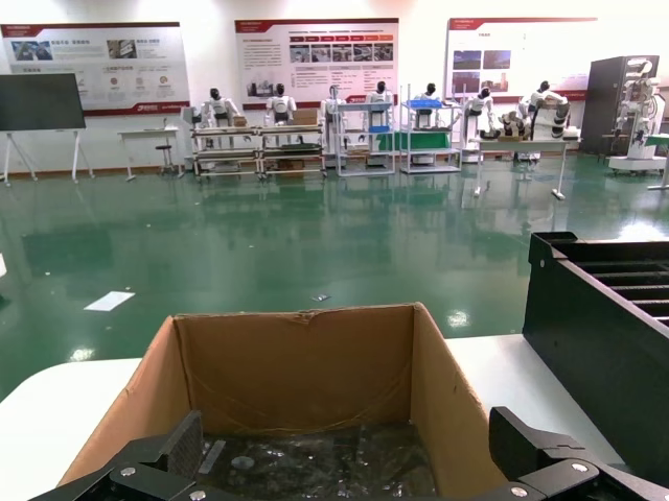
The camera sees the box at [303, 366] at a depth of 0.406 m.
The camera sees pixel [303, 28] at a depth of 6.278 m.
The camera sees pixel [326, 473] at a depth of 0.371 m.
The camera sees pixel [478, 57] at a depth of 6.547 m.
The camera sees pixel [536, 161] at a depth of 6.642 m.
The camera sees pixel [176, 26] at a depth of 6.016 m.
